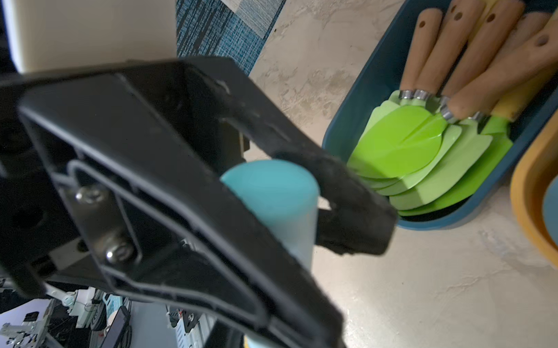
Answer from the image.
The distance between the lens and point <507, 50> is 203 mm.
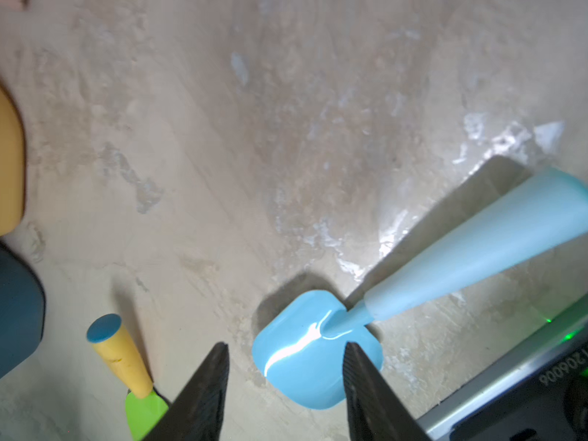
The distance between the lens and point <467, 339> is 150 mm.
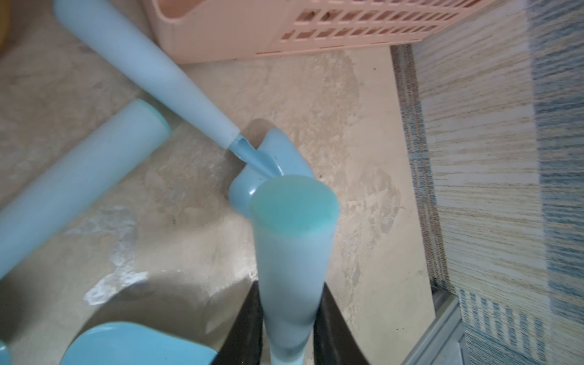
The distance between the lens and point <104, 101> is 126 mm.
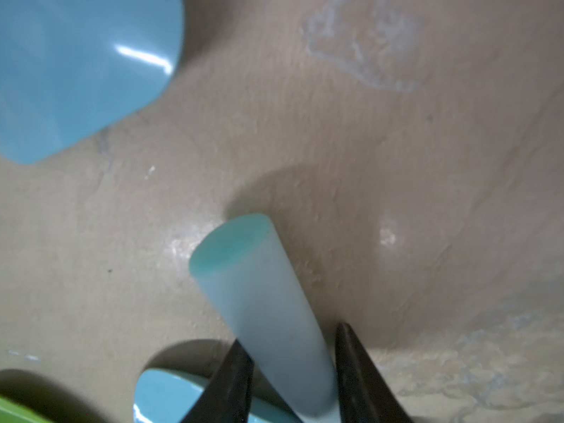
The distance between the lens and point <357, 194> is 76 mm.
